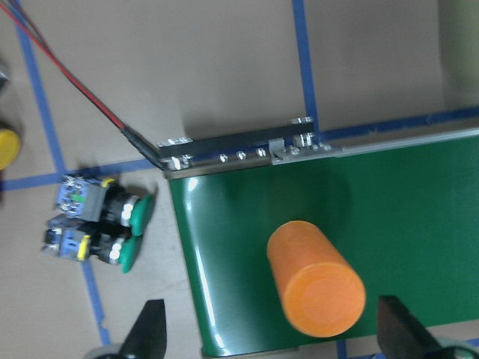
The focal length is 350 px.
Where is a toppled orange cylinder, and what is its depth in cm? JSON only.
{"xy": [322, 292], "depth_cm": 20.0}
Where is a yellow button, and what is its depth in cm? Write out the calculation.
Pixel: (9, 138)
Edge pixels: (10, 130), (10, 164)
Apparent span = 164 - 130 = 34 px
True span ≈ 3.2 cm
Depth = focal length · true span / apparent span = 350 · 3.2 / 34 = 32.9 cm
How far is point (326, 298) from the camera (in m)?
0.200
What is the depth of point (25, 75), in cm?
31.1
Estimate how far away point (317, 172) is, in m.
0.258
